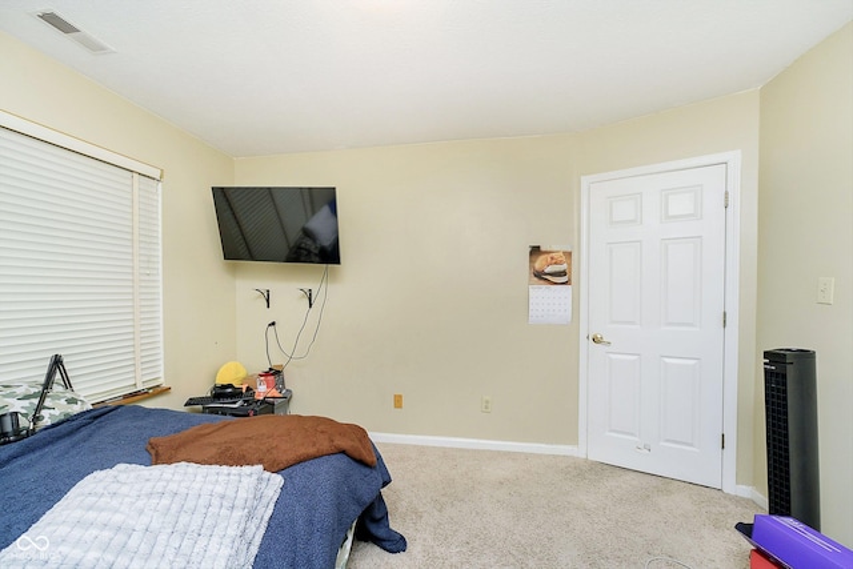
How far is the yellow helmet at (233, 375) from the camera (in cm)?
285.2
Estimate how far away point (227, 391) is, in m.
2.632
